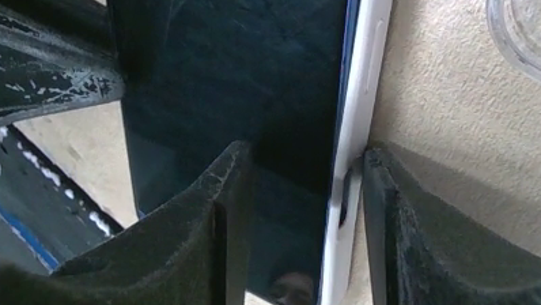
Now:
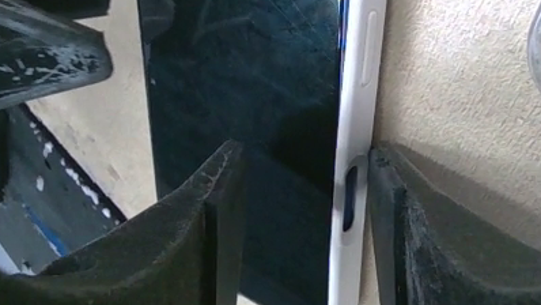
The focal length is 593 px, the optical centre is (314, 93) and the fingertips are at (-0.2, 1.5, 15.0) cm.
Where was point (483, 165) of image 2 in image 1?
[446, 125]
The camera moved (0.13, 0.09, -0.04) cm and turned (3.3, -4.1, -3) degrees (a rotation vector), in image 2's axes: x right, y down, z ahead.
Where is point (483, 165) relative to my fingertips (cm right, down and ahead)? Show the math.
Same point in image 1: (446, 125)
Lens distortion: small
Corrected for the turn = (446, 125) rotated by (-3.3, 4.1, 3) degrees = (489, 169)
Disparity in x = 489 - 483 = 6 px, too small to triangulate
Depth ≈ 13.4 cm
Right of the camera = (x - centre x) · depth / focal length = (483 - 314) · 13.4 / 593 = 3.8 cm
Down from the camera = (y - centre y) · depth / focal length = (165 - 93) · 13.4 / 593 = 1.6 cm
From the fingertips = (right, down, depth) - fingertips = (3.8, 1.6, 13.4) - (-0.2, 1.5, 15.0) = (4.0, 0.1, -1.6) cm
If I closed now, would that point be between the fingertips? maybe
